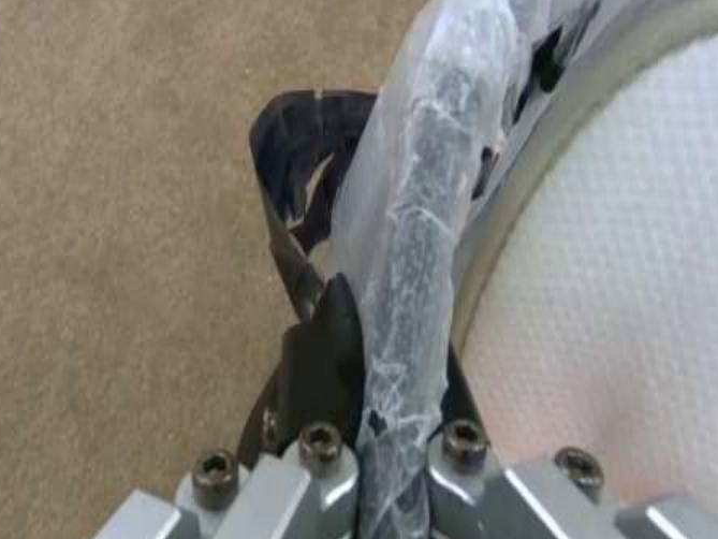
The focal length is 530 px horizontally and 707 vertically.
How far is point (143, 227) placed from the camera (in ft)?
1.396

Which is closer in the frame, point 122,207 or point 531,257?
point 531,257

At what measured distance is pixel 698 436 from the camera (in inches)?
5.80

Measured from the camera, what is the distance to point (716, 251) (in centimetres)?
14.4

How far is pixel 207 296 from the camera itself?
0.418 metres

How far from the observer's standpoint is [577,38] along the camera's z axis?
135mm

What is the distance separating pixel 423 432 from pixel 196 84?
447 mm

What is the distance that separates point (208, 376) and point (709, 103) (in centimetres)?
33.8

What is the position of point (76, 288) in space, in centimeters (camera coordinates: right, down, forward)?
(-22.1, 1.1, 39.4)

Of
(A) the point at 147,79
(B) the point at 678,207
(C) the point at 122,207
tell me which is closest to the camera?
(B) the point at 678,207

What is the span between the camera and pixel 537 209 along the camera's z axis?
155mm

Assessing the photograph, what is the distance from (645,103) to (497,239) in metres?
0.045

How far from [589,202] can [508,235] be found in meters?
0.022

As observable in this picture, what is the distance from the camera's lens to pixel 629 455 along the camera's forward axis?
153mm

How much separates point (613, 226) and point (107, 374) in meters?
0.350

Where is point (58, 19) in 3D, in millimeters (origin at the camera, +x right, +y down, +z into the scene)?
(-280, -175, 477)

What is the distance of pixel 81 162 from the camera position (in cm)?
43.2

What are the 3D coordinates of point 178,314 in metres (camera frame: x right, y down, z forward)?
(-0.143, 0.027, 0.407)

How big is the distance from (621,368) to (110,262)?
374 mm

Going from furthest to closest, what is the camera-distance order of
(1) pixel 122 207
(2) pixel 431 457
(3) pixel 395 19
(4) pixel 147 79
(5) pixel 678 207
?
(3) pixel 395 19 → (4) pixel 147 79 → (1) pixel 122 207 → (5) pixel 678 207 → (2) pixel 431 457

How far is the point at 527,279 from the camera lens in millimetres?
158

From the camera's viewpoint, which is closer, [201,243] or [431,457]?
[431,457]

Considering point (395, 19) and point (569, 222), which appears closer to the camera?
point (569, 222)
